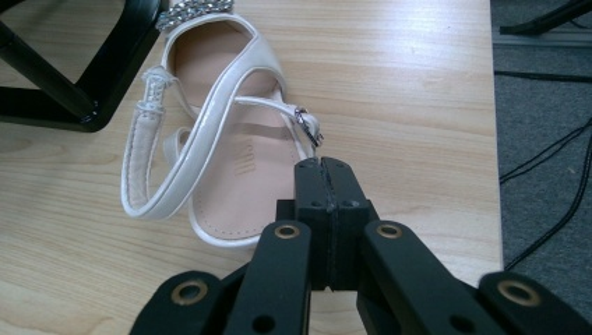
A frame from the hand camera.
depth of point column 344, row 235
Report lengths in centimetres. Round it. 8 centimetres
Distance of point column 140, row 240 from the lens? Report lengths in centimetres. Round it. 19 centimetres
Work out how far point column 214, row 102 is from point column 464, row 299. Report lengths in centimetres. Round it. 13 centimetres
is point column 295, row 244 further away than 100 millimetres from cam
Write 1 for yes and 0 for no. 0
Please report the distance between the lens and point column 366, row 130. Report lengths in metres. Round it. 0.20 metres
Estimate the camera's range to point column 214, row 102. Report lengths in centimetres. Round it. 15 centimetres
